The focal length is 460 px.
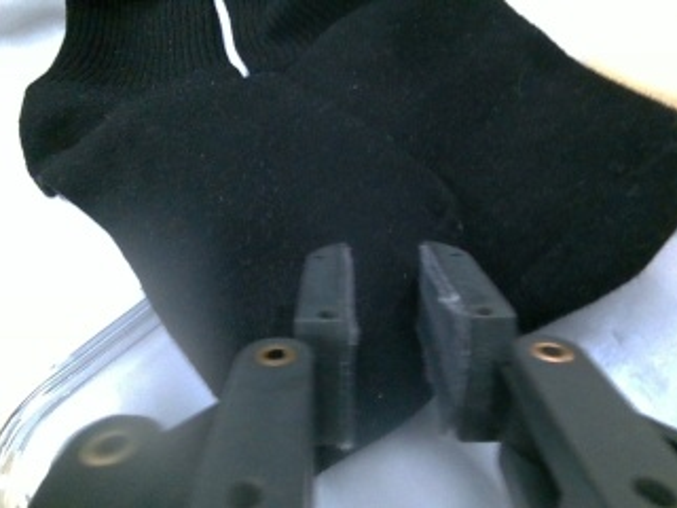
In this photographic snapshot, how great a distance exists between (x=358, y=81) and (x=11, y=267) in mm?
138

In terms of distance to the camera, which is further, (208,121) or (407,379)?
(208,121)

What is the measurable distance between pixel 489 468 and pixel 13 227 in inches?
7.21

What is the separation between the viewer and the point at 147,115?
0.16 m

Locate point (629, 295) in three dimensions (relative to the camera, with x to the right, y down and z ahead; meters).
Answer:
(0.073, 0.010, 0.113)

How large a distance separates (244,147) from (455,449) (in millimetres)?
100

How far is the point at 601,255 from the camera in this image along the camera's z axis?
9.2 centimetres

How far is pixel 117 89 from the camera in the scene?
18.2 cm

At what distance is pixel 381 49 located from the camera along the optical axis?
144 millimetres

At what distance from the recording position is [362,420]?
0.295ft

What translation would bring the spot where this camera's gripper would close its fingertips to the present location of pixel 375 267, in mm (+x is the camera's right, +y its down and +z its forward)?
(-2, -3, -12)

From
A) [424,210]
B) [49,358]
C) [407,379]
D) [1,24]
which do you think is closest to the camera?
[407,379]

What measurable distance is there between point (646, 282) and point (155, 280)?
124 mm

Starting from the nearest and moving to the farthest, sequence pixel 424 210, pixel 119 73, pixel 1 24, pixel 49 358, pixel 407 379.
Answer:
pixel 407 379
pixel 424 210
pixel 49 358
pixel 119 73
pixel 1 24

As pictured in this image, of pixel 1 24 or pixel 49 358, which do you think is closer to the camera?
pixel 49 358

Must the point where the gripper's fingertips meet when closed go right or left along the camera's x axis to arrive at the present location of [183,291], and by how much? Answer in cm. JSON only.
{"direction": "left", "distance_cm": 4.8}

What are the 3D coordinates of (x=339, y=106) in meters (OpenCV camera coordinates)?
(0.000, -0.046, 0.144)

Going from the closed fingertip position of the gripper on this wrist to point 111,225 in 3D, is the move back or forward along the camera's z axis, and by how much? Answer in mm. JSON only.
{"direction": "forward", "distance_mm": 23}

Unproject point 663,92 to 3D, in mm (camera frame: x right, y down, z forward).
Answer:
(97, -48, 134)

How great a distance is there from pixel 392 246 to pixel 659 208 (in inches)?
2.20

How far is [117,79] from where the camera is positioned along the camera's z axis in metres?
0.19

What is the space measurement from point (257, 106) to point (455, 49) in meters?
0.07

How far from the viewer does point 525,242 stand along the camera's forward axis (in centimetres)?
9.8

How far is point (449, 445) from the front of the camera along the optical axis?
10.5cm

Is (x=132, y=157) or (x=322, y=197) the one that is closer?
(x=322, y=197)

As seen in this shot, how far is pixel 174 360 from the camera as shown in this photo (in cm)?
13.0

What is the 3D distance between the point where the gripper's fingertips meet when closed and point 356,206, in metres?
0.02
